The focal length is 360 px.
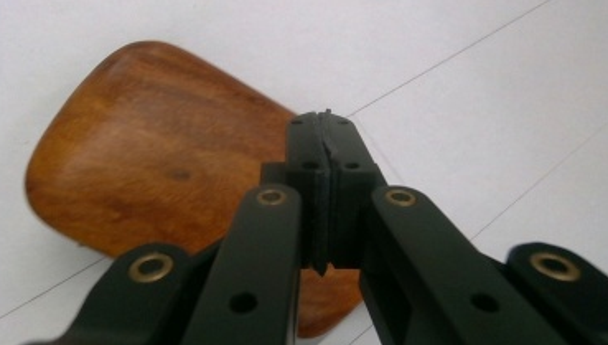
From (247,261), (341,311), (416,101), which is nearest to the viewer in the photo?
(247,261)

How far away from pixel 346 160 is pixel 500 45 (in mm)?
211

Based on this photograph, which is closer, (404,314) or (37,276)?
(404,314)

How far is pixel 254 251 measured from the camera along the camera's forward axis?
0.208 feet

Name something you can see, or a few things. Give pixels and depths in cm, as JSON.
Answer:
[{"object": "white desk", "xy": [521, 104], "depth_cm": 23.1}, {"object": "brush", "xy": [165, 165], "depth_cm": 12.0}]

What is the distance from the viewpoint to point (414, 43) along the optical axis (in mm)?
228

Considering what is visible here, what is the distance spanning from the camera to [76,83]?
0.174 meters

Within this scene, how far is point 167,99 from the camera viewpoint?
0.126 m

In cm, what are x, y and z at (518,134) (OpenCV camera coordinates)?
(13.1, -2.3, 22.3)

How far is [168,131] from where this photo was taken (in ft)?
0.405

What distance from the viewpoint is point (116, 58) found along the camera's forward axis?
129mm

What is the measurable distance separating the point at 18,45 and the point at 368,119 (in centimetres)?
18.4

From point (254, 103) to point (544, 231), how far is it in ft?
0.585

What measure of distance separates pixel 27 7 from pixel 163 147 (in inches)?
5.38

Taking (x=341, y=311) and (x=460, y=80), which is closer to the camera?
(x=341, y=311)

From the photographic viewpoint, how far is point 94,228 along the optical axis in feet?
0.370

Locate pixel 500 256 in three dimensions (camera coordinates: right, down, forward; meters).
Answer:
(0.105, 0.045, 0.193)

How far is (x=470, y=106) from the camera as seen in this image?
22.2 cm
